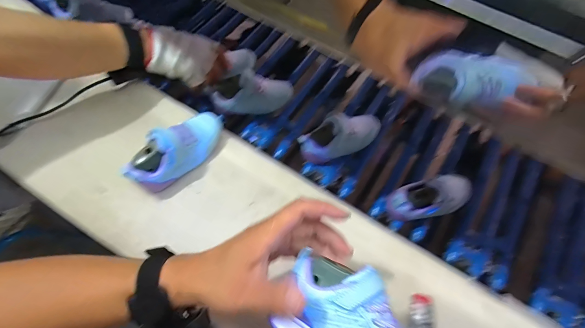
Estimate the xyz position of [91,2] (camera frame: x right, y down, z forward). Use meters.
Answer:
(-0.425, -0.342, 0.638)

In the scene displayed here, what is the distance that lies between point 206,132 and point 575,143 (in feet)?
2.18

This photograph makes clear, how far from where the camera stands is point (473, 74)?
0.38 m

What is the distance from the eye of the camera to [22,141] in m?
0.49

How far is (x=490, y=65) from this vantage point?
1.230ft

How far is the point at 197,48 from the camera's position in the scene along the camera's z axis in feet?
1.70

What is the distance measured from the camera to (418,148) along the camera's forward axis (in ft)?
1.98

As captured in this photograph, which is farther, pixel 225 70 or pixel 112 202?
pixel 225 70

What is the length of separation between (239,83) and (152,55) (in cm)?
14.4

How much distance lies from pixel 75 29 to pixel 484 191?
2.432 feet

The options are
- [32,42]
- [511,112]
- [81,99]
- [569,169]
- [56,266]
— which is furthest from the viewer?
[569,169]

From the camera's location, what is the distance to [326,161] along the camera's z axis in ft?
1.78

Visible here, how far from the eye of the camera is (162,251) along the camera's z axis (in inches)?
12.21

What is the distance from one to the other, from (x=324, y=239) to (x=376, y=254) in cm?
16.0

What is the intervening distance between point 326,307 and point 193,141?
305 mm

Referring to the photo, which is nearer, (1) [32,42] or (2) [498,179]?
(1) [32,42]

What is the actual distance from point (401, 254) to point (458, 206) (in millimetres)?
150

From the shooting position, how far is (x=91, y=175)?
17.85 inches

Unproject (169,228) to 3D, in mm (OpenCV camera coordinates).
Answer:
(-180, 95, 442)

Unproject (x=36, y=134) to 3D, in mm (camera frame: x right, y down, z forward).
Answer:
(-419, -49, 494)

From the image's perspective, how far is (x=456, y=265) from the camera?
0.50 m

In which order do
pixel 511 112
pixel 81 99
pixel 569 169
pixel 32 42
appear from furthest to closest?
pixel 569 169 → pixel 81 99 → pixel 32 42 → pixel 511 112
